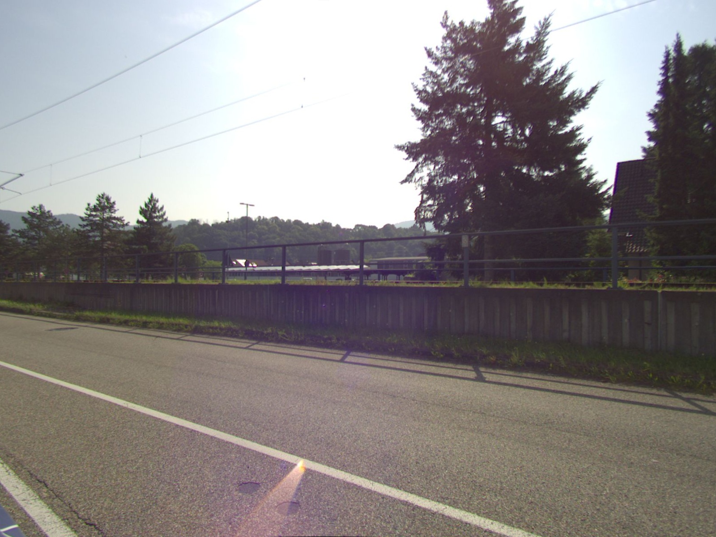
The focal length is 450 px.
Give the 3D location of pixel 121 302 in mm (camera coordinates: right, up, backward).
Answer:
(-8355, -1173, -15261)

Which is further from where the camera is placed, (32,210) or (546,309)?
(32,210)

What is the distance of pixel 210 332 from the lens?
10607mm

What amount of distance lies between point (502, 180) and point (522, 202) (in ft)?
4.97

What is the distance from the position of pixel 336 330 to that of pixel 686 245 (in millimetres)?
22552

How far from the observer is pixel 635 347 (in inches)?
271

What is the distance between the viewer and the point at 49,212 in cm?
6971

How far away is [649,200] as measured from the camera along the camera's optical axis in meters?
26.1

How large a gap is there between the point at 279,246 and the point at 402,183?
18.2 metres

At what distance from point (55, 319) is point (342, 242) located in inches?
462

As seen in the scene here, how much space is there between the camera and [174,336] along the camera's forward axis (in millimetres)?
10484

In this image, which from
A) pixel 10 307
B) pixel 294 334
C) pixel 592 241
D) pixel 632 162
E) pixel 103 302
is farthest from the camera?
pixel 632 162

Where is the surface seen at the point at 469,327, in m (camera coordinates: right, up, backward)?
(2.00, -1.04, -8.25)

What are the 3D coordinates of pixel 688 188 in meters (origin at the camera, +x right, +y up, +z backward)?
(17.42, 4.14, -24.92)

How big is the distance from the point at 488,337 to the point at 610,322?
183 centimetres

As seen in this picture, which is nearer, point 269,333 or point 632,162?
point 269,333

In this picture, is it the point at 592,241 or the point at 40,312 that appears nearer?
the point at 40,312

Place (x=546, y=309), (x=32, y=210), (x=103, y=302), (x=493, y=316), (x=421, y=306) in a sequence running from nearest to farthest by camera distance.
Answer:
(x=546, y=309)
(x=493, y=316)
(x=421, y=306)
(x=103, y=302)
(x=32, y=210)

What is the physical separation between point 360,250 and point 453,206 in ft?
49.3

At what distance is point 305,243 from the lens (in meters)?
10.6

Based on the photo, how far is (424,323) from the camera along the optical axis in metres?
8.76

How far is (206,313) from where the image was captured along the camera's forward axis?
12431mm

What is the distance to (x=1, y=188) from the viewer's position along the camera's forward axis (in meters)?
28.5
